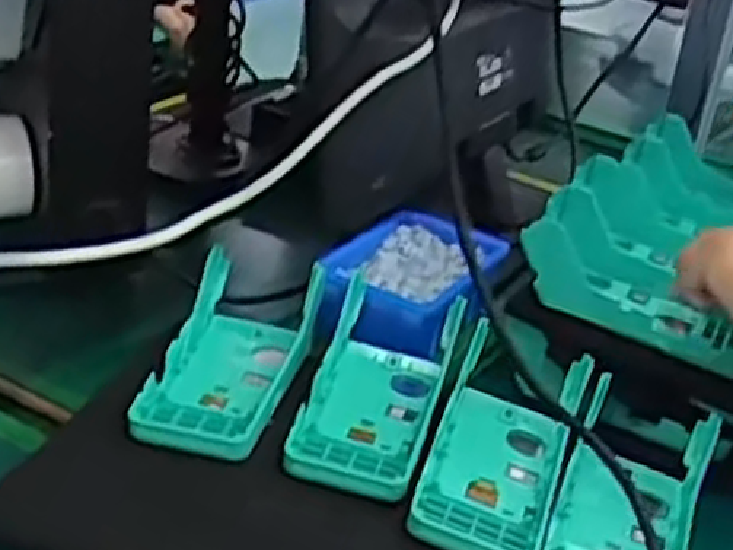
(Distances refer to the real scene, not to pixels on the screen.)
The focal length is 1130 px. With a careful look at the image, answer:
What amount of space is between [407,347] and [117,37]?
0.940ft

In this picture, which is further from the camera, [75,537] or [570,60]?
[570,60]

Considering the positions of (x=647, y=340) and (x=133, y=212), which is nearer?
(x=647, y=340)

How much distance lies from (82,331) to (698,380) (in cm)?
41.9

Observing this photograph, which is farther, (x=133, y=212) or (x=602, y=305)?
(x=133, y=212)

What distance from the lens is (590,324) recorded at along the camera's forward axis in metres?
0.749

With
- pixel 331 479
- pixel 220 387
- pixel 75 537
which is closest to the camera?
pixel 75 537

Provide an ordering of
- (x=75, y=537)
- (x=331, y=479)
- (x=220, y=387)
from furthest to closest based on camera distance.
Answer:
(x=220, y=387) → (x=331, y=479) → (x=75, y=537)

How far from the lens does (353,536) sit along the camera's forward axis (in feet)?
1.993

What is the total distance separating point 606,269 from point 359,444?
0.248m

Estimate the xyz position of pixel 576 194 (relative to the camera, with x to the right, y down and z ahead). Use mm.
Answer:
(145, -55, 785)

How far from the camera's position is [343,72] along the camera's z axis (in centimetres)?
87.1

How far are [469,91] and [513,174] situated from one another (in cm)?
17.5

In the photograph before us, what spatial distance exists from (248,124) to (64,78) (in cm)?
32.8

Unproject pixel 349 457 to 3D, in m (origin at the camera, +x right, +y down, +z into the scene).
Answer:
(-0.010, 0.106, 0.659)

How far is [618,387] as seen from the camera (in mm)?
752

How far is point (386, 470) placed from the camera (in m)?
0.651

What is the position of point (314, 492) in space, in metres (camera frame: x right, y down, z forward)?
(-0.029, 0.122, 0.631)

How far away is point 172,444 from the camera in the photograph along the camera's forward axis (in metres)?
0.640

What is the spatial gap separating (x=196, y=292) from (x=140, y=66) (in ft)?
0.530

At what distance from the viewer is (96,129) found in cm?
79.4

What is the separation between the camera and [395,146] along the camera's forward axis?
828 mm

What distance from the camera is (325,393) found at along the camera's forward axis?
2.288ft
